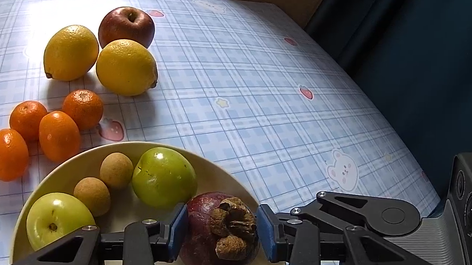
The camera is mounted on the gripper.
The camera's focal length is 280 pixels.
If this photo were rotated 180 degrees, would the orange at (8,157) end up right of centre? Yes
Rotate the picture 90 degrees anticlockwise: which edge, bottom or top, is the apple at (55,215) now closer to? Bottom
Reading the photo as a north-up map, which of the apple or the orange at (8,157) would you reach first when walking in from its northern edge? The orange
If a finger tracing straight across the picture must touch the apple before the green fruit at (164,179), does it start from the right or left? Left
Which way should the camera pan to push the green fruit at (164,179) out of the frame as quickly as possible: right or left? Right
